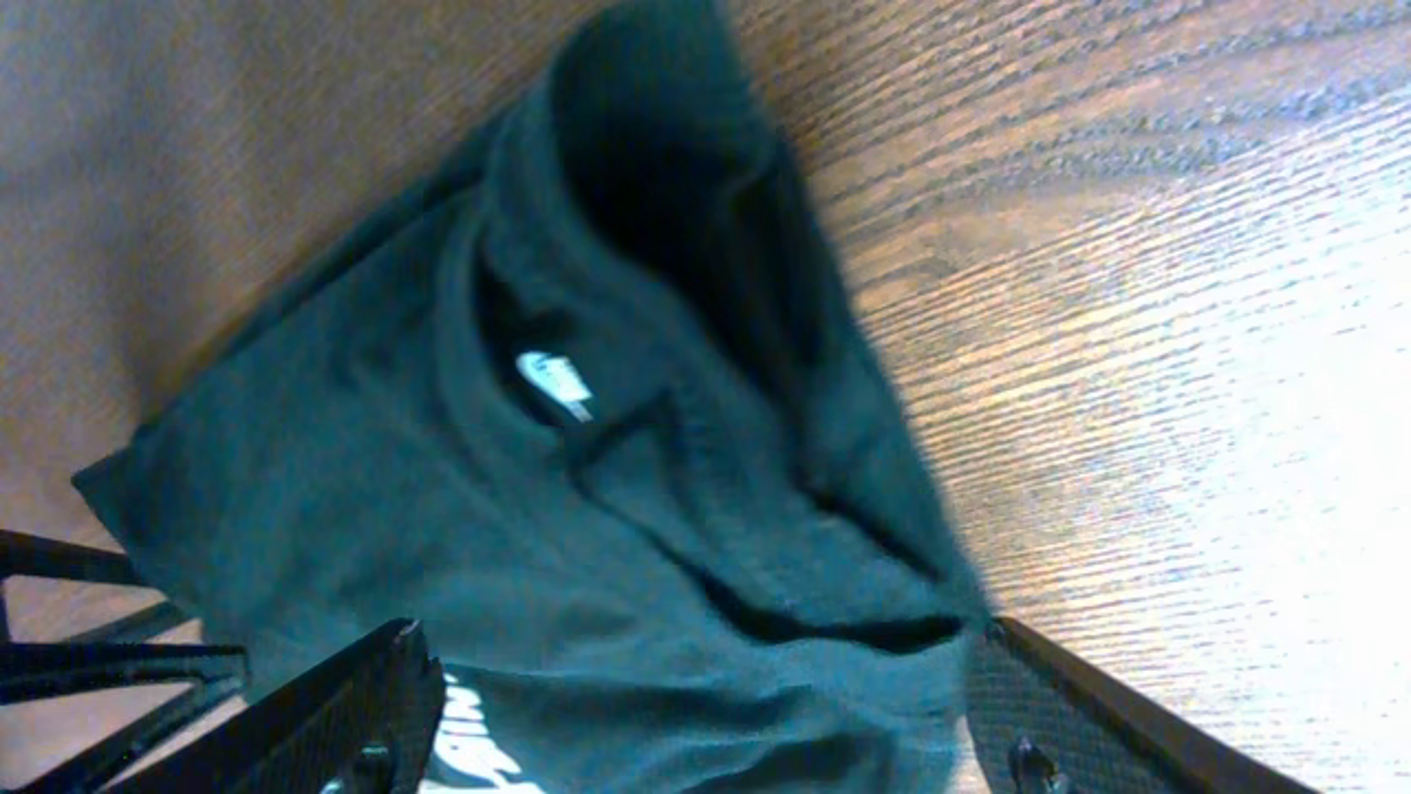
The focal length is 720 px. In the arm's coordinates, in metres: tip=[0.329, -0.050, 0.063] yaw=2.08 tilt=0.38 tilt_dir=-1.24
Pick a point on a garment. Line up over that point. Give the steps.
Garment: pixel (536, 437)
Going straight down, the gripper lands at: (818, 451)
Gap right in the picture ~ -0.069 m
Gap up in the picture ~ -0.006 m
Picture right, in the arm's axes = (cos(yaw), sin(yaw)) = (cos(2.08), sin(2.08)) = (-0.487, 0.873)
Picture up, in the arm's axes = (-sin(yaw), cos(yaw)) = (-0.873, -0.487)
Move = gap right * picture right + gap up * picture up = -0.069 * (-0.487, 0.873) + (-0.006) * (-0.873, -0.487) = (0.039, -0.057) m
Goal = tip + move = (0.329, -0.050) + (0.039, -0.057) = (0.368, -0.107) m
Distance to move = sqrt(0.039**2 + (-0.057)**2) = 0.069 m
Lined up already (within 0.02 m)? 0.069 >= 0.02, so no
